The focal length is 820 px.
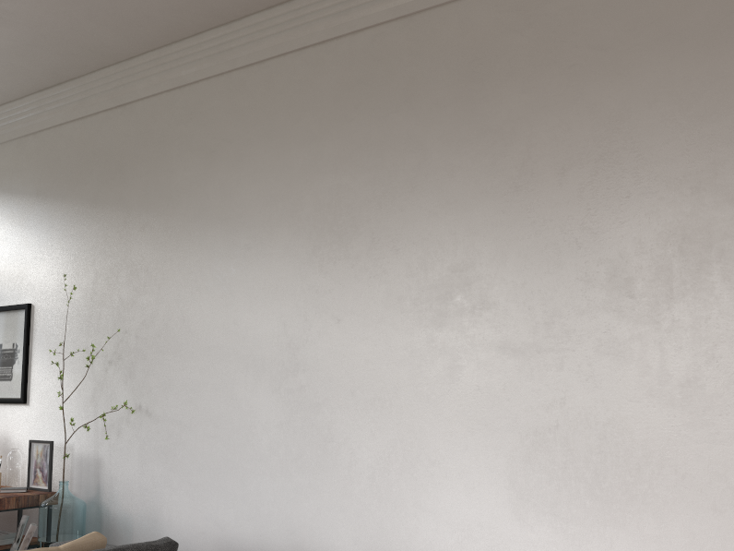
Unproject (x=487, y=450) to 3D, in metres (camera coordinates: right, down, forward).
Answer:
(0.62, 0.90, 4.19)

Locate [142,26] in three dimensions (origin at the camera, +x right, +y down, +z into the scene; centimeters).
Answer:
(-156, -173, 570)

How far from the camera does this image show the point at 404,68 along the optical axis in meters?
4.79

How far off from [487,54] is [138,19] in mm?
2534

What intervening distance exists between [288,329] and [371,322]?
62 cm

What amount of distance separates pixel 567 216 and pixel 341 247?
1.40 m

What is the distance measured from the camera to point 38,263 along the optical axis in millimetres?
6651

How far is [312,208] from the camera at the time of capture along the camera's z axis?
5.06 meters

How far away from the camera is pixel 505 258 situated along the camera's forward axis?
4.27 metres

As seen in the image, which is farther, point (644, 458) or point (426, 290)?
point (426, 290)

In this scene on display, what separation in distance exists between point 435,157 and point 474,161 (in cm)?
25

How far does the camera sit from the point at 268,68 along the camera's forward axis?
213 inches

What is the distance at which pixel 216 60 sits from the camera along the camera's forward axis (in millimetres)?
5675

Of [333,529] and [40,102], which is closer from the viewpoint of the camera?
[333,529]

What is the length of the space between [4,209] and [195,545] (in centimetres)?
355

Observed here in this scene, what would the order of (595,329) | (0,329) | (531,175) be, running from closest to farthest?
(595,329) → (531,175) → (0,329)

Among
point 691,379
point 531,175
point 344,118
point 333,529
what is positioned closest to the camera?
point 691,379

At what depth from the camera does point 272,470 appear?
498cm

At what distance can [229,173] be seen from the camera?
5513 mm

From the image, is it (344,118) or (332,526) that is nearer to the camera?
(332,526)

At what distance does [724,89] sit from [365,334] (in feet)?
7.29

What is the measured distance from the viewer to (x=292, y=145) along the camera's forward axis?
5.22 meters

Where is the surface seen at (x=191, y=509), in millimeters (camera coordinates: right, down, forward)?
(-1161, 1548, 5332)
